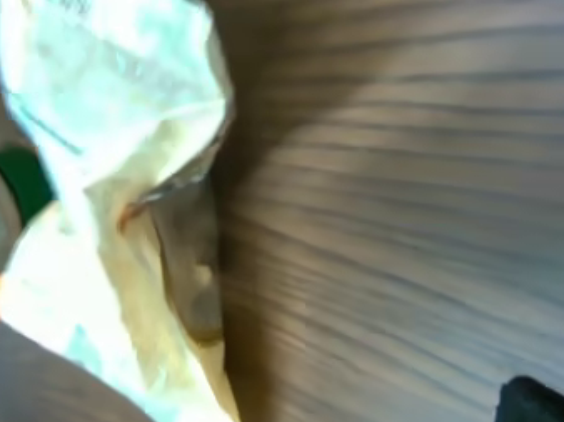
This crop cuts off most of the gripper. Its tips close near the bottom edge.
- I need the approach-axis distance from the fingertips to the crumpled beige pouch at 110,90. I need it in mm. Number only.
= 69
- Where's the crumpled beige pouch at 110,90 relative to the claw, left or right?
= left
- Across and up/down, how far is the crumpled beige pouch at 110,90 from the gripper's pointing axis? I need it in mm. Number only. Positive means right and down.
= [-36, -39]
